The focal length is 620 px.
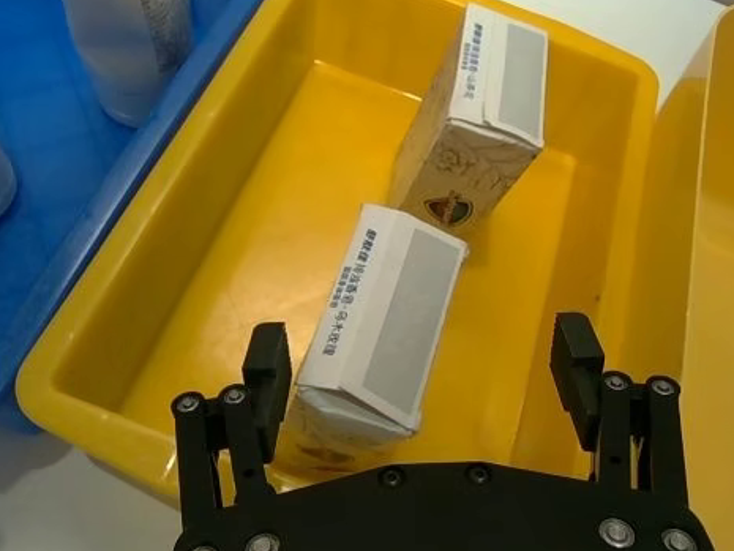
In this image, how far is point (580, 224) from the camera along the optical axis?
29.0 cm

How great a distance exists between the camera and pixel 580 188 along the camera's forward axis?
316mm

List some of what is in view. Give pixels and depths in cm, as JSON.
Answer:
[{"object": "small yellow bin", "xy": [223, 228], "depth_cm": 28.5}]

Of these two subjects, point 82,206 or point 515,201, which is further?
point 515,201

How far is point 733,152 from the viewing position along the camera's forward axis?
305 millimetres

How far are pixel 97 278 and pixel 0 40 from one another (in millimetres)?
191

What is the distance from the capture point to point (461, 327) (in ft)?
0.925

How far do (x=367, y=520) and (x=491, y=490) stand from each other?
0.024 metres

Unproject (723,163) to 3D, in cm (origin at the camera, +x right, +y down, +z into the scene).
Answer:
(18.8, -5.9, 31.3)

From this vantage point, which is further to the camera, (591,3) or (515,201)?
(591,3)

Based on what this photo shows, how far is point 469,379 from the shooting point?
0.893 ft

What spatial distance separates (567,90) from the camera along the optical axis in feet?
0.978

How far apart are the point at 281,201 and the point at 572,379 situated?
17.8 cm

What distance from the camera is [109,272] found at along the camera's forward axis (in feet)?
0.660

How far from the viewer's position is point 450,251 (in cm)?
17.9

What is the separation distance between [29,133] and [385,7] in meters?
0.176

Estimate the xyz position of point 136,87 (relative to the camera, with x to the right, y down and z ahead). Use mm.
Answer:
(-100, -82, 274)

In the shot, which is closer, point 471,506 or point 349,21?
point 471,506
